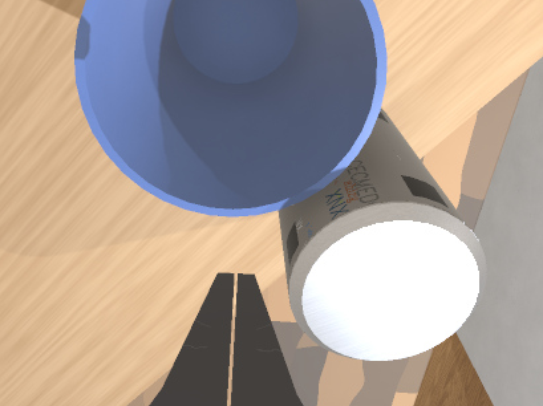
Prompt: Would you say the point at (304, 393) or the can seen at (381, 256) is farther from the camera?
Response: point at (304, 393)

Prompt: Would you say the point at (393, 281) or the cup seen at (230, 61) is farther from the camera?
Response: cup seen at (230, 61)

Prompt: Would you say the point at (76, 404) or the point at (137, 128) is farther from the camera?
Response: point at (76, 404)

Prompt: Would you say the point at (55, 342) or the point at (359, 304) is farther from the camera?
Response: point at (55, 342)

